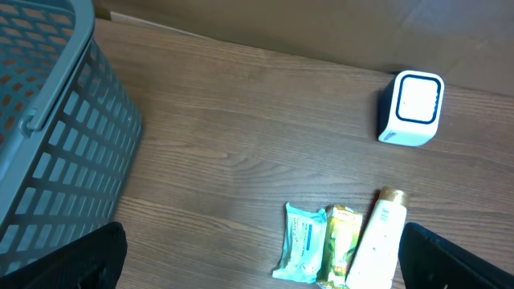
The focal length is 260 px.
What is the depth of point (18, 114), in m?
0.486
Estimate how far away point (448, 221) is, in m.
0.479
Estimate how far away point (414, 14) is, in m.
0.435
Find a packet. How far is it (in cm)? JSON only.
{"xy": [306, 223], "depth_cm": 44.6}
